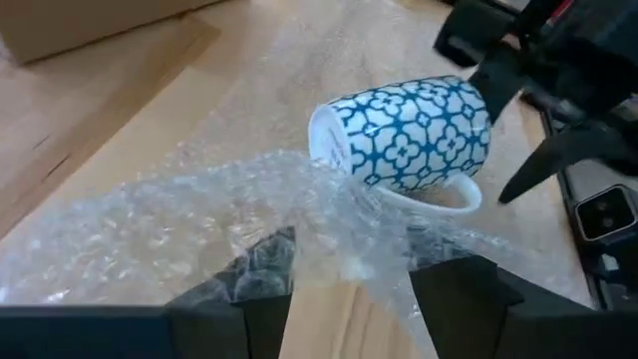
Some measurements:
Prompt: fingertips to the blue-and-white patterned mug under 0.07 m?
Options: Yes | No
Response: No

